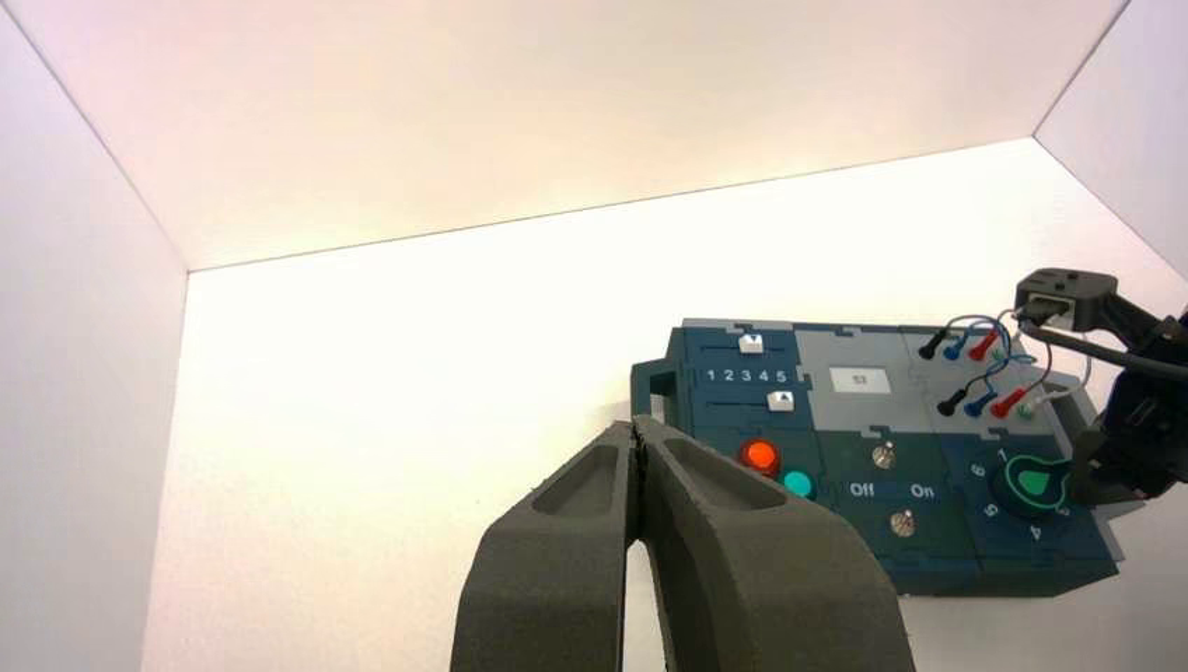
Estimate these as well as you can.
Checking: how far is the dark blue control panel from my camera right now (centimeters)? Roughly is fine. 49
